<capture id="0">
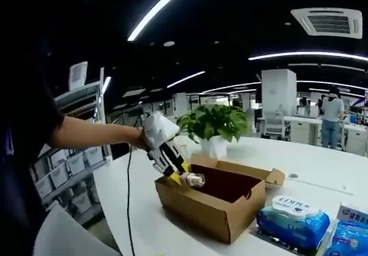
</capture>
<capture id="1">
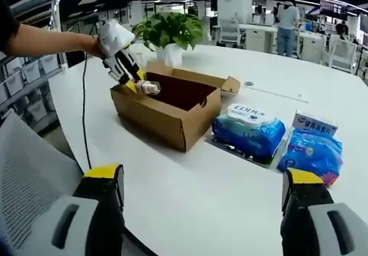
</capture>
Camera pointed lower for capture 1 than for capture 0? yes
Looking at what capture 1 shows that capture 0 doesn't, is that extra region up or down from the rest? down
